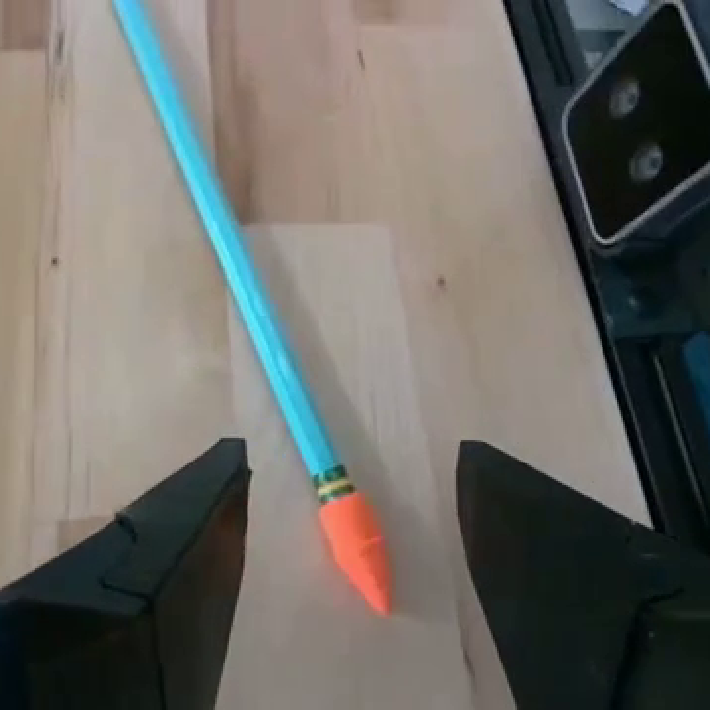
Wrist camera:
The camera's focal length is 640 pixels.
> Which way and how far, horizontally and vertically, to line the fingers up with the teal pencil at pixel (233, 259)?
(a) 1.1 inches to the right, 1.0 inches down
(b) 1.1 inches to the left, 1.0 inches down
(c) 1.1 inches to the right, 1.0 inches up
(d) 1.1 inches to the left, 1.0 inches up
(d) 1.1 inches to the left, 1.0 inches up
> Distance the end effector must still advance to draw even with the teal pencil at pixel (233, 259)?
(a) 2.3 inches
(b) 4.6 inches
(a) 2.3 inches
